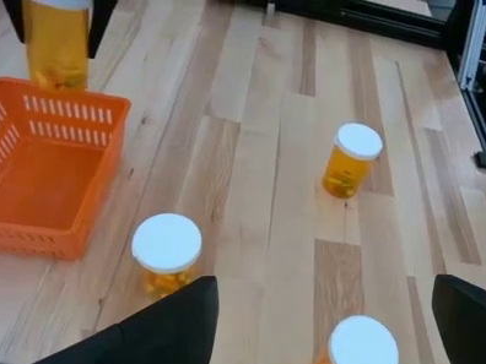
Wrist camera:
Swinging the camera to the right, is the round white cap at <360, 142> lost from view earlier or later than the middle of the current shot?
Later
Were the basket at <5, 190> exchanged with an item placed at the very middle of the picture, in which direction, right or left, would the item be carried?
Left
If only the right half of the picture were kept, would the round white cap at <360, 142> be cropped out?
No
